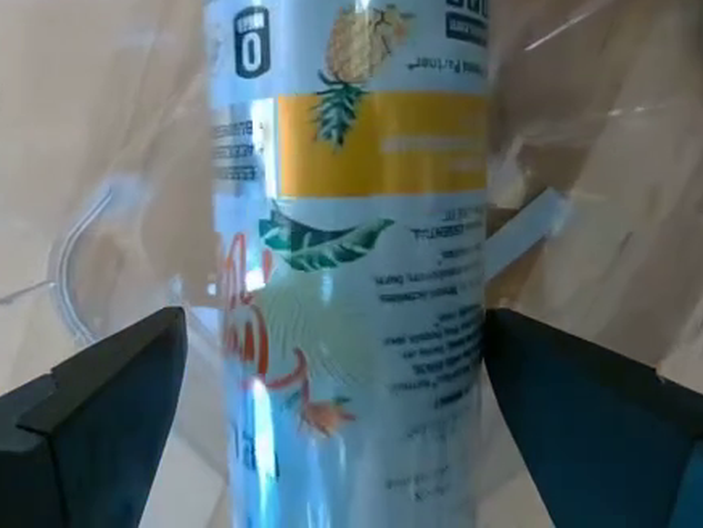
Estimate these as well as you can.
- camera to the soda can at 357,190 distance pls
Answer in cm.
- roughly 8.1 centimetres
